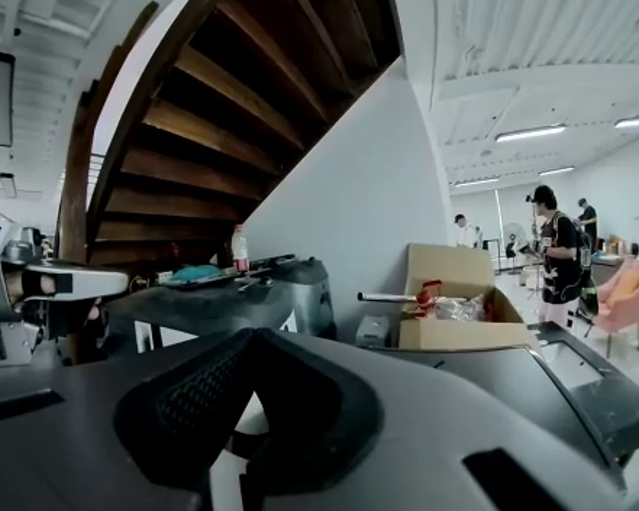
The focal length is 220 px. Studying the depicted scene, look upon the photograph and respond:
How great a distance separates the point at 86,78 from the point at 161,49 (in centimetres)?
90.3

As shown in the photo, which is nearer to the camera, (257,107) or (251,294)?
(251,294)

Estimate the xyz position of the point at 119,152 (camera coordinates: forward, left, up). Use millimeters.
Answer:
(608, 838, 423)

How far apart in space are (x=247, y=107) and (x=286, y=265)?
908mm

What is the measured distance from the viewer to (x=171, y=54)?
17.75 inches

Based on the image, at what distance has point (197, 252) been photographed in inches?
71.59

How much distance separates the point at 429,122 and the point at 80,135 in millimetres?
2687

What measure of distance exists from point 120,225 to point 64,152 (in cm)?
159.9

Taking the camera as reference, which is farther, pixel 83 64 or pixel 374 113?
pixel 374 113

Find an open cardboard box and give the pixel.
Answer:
(461,290)

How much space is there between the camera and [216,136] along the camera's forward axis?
0.992 m

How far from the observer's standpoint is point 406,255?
1580 millimetres

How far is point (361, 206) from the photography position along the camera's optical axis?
1.610 m

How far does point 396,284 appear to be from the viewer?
5.312 feet

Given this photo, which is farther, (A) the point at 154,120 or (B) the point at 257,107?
(B) the point at 257,107

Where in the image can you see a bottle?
(238,249)

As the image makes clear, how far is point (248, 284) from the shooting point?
27.55 inches

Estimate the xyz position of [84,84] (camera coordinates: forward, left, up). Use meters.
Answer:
(0.600, 1.457, 1.078)

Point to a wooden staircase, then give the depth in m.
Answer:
[235,104], 0.860 m

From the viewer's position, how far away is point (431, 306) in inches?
37.49
